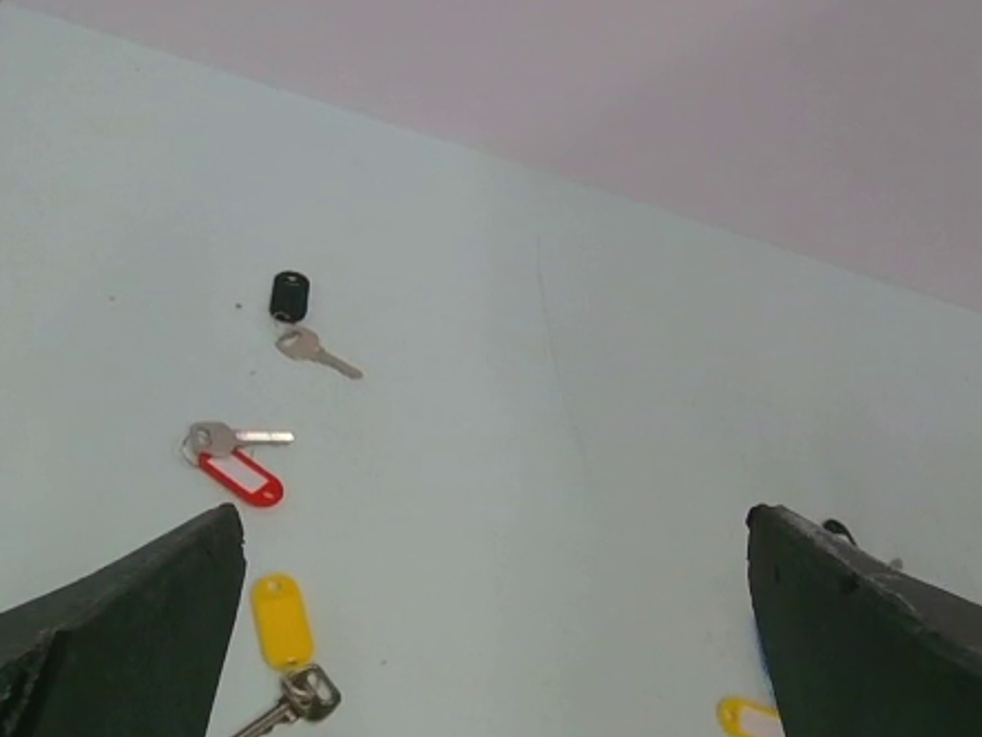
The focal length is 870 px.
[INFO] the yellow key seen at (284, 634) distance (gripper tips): 11 inches
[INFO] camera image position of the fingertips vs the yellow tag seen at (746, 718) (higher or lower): higher
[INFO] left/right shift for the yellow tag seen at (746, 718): 5 inches to the right
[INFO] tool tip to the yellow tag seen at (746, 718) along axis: 4 inches
